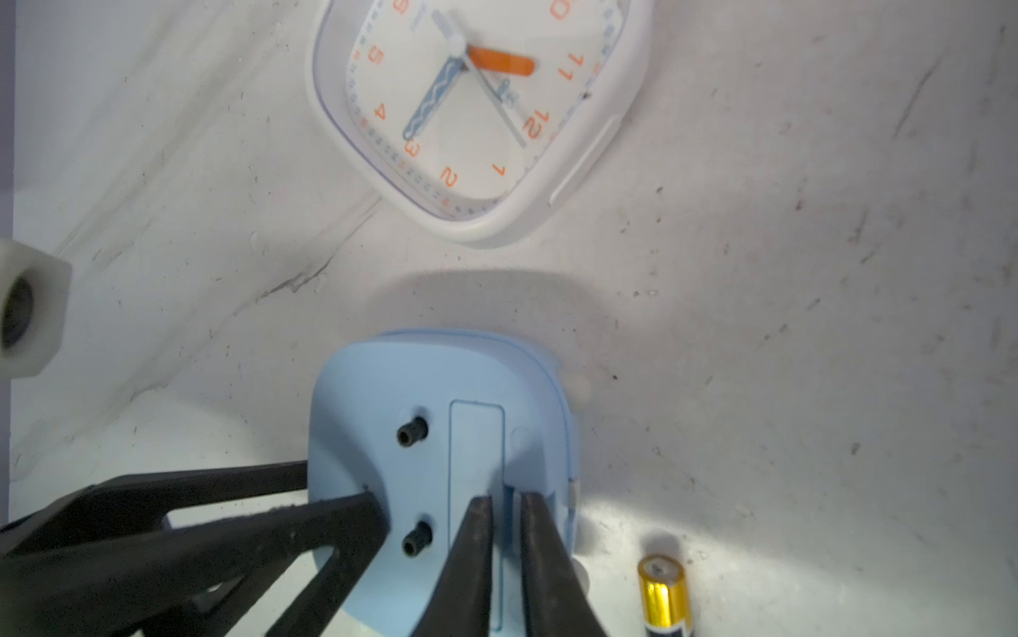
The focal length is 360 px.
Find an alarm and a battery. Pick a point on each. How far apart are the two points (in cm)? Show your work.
Alarm: at (472, 100), depth ~ 11.0 cm
Battery: at (663, 574), depth ~ 11.2 cm
Offset across the image ~ 14.9 cm
Depth offset = 11.2 - 11.0 = 0.2 cm
Total distance = sqrt(offset across the image**2 + depth offset**2) = sqrt(14.9**2 + 0.2**2) = 14.9 cm
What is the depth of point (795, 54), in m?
0.104
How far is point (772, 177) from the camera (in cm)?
10.6
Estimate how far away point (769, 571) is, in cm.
10.8
